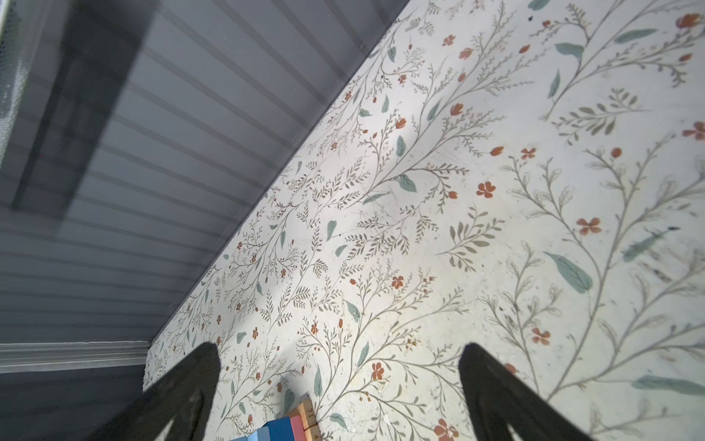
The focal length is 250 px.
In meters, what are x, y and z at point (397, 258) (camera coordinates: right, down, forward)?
(0.068, 0.048, 0.288)

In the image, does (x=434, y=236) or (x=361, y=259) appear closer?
(x=434, y=236)

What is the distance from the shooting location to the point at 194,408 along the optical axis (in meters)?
0.08

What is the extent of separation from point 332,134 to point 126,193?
1.327ft

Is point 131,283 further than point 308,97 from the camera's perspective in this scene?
Yes

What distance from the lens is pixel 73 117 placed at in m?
0.37

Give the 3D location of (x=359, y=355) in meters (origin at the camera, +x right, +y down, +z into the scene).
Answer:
(0.023, 0.152, 0.284)

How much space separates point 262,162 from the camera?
537mm

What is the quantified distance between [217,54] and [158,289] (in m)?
0.58

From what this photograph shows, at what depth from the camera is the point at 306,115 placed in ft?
1.66

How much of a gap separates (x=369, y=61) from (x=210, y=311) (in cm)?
57.7

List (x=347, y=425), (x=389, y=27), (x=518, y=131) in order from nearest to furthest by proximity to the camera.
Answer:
(x=518, y=131) → (x=347, y=425) → (x=389, y=27)

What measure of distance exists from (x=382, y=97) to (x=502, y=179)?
0.729ft

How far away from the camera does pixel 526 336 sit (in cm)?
19.5

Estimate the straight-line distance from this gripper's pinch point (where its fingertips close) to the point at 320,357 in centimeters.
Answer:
25.7

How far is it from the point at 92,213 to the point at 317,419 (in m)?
0.53

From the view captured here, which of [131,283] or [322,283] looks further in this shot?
[131,283]

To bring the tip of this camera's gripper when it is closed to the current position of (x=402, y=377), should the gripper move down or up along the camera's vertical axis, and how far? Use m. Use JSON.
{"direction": "down", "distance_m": 0.101}

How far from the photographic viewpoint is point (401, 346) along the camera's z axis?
0.840 ft

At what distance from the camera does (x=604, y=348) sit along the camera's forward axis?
0.549 ft

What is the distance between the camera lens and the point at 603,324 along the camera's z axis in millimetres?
171

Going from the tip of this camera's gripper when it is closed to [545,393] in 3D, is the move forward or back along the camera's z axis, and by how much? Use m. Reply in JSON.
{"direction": "forward", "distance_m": 0.085}

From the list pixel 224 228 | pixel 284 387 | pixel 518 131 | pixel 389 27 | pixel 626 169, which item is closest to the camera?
pixel 626 169

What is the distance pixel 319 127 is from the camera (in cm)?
48.0

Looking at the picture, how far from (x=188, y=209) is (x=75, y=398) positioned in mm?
571

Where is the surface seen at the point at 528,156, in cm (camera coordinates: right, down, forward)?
(17.7, -5.2, 23.1)

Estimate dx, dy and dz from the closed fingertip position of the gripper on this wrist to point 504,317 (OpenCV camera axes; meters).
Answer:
(0.140, 0.030, 0.113)
